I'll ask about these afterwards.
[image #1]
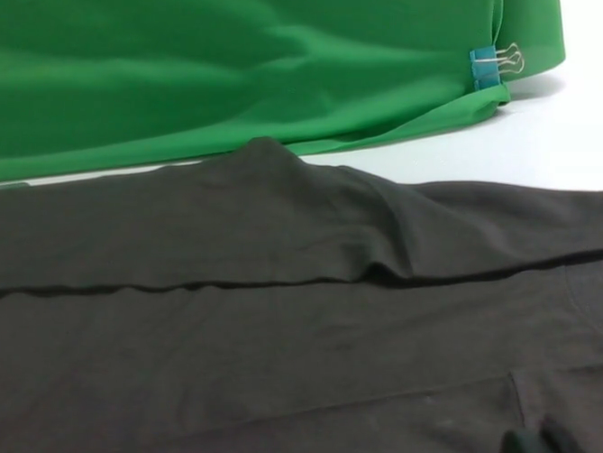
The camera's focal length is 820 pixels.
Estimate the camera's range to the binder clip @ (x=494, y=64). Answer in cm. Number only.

64.2

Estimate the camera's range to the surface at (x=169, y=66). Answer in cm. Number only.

66.1

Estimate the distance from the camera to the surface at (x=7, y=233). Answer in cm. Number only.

60.2

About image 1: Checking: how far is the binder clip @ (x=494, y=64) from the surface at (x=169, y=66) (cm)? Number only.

25.5

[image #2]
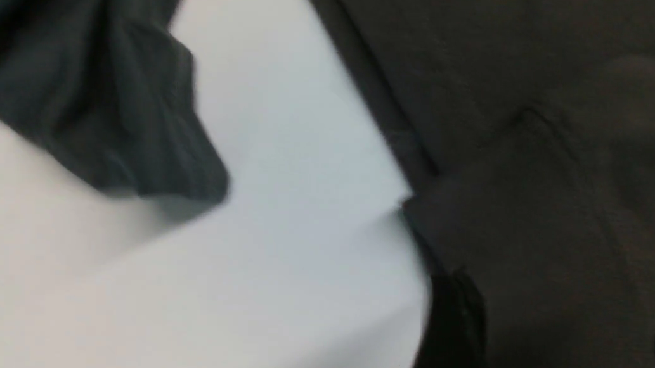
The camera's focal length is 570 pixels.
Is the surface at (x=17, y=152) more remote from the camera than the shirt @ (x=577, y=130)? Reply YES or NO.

YES

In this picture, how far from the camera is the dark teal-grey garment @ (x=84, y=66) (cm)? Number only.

18.8

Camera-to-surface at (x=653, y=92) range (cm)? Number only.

17.3

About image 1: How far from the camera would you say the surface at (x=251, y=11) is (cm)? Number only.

63.9

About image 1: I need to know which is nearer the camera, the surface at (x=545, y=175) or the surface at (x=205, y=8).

surface at (x=545, y=175)

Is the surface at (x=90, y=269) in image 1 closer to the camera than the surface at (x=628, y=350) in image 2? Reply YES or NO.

NO

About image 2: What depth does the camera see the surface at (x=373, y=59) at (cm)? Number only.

19.0

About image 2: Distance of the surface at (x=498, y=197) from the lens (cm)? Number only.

17.7

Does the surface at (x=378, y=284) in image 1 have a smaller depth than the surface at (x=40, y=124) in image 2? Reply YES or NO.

NO

